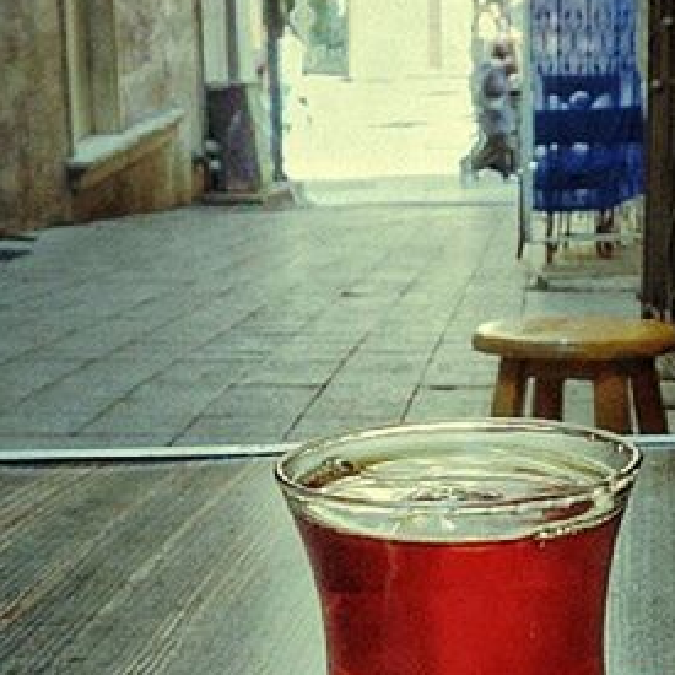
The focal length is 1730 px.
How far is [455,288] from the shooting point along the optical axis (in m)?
7.83

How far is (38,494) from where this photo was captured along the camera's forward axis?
1.54m

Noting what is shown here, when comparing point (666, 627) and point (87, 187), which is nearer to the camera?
point (666, 627)

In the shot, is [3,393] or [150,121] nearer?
[3,393]

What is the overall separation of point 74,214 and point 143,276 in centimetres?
330

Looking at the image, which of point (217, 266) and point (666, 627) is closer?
point (666, 627)

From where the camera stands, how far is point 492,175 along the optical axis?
18127 millimetres

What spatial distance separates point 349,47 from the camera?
88.3 feet

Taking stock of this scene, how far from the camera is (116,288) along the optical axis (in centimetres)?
803

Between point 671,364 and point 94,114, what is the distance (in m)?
7.55

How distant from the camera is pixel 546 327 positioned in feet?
12.0

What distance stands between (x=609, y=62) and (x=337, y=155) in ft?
38.2

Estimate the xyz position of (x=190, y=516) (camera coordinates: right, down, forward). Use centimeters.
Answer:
(-12, 15, 146)

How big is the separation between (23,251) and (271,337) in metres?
3.36

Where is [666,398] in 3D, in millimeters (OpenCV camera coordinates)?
(1037, 193, 5431)

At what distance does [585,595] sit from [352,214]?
1114cm

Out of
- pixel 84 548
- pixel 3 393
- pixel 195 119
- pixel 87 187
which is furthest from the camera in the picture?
pixel 195 119

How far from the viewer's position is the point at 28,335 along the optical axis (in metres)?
6.70

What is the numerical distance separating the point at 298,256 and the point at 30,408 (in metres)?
3.81

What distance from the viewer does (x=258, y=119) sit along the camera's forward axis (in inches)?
613

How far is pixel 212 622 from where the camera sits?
119 centimetres

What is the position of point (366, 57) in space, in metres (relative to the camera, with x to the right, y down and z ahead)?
(0.46, -4.30, 26.80)

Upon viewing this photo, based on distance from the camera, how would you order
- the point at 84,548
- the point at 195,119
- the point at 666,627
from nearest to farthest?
the point at 666,627 < the point at 84,548 < the point at 195,119
